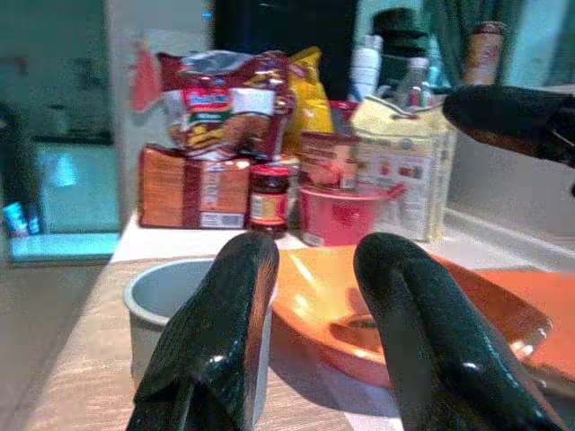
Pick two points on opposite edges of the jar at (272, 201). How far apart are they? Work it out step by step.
Real span ~ 5.4 cm
Opposite edges: (250, 200), (287, 203)
Span in the image = sqrt((287 - 250)**2 + (203 - 200)**2) = 37 px
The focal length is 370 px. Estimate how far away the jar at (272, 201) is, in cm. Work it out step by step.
Depth = focal length * real span / span in the image = 370 * 5.4 / 37 = 54.0 cm
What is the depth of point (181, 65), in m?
0.52
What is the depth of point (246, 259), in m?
0.08
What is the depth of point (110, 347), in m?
0.26
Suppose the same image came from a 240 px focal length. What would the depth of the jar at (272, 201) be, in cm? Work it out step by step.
Depth = focal length * real span / span in the image = 240 * 5.4 / 37 = 35.0 cm
